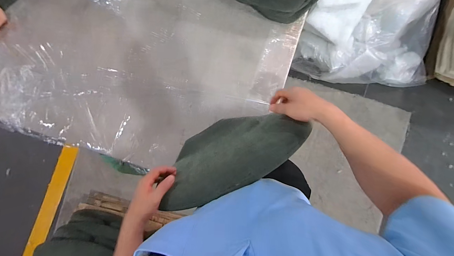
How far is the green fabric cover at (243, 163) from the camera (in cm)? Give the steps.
Opposite edges: (163, 196), (311, 129)
True size ≈ 45.0 cm
Size in the image = √((311 - 163)² + (196 - 129)²) = 162 px
Focal length ≈ 210 px
Depth = focal length · true size / size in the image = 210 · 45.0 / 162 = 58.3 cm
